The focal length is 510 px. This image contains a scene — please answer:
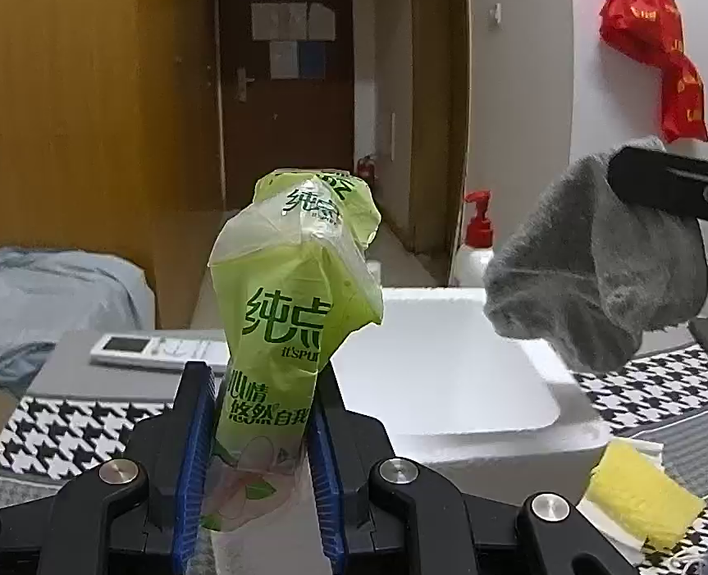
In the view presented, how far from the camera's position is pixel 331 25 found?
3533 millimetres

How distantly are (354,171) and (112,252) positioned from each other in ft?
9.202

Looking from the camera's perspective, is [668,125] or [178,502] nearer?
[178,502]

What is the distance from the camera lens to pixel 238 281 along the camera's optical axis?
3.69 inches

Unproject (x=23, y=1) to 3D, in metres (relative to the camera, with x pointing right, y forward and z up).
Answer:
(-0.926, 1.053, 0.831)

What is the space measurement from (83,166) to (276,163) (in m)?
2.675

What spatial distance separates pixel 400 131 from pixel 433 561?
10.829ft

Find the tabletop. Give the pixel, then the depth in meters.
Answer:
(89, 427), 0.416 meters

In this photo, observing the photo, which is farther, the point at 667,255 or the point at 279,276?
the point at 667,255

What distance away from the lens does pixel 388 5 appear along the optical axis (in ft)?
10.259

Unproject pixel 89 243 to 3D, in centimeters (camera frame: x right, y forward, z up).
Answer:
(-80.5, 139.4, 12.8)

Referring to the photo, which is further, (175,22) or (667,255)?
(175,22)

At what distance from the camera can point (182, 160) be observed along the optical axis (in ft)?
6.611

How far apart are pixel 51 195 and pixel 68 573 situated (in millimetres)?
1559

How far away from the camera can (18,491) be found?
12.77 inches

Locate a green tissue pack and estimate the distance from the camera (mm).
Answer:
(290,329), 92 mm

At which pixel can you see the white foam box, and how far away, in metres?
(455, 378), 0.357 metres

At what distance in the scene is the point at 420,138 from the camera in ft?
9.472

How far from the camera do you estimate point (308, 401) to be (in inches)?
3.80

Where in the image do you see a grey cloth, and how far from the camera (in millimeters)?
[596, 271], 169 millimeters

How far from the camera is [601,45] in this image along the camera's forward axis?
130.5cm
